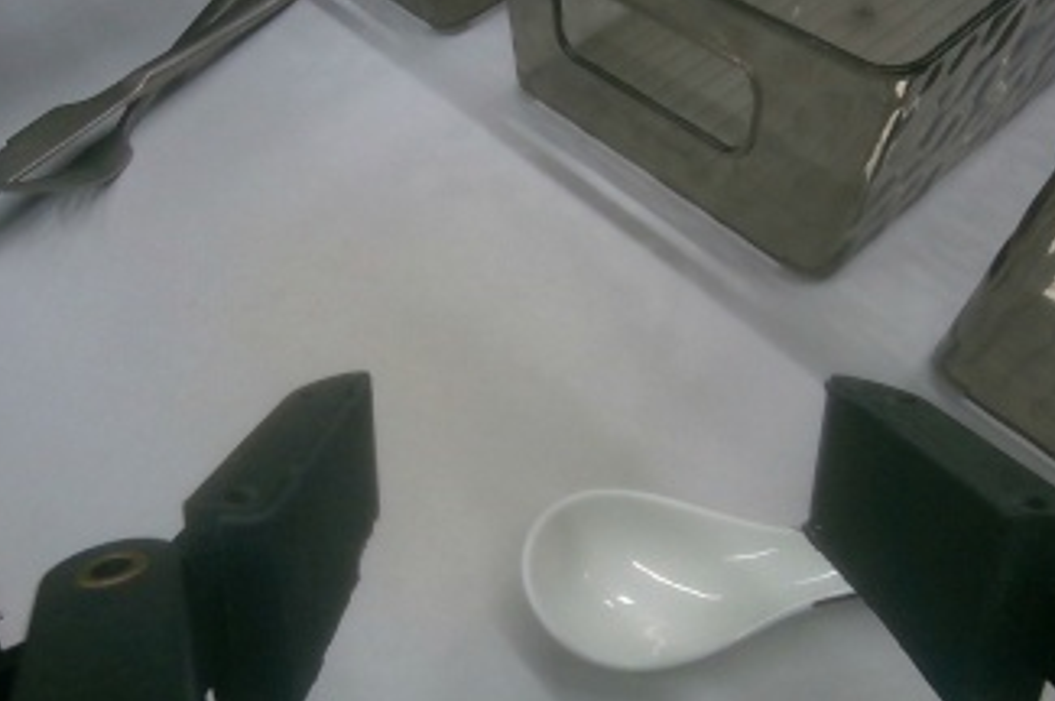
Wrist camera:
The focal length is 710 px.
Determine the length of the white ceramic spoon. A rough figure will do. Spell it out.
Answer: sixty-two millimetres
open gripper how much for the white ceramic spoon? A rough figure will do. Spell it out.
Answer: thirty-nine millimetres
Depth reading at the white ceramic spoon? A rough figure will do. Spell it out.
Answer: one hundred seventy-eight millimetres
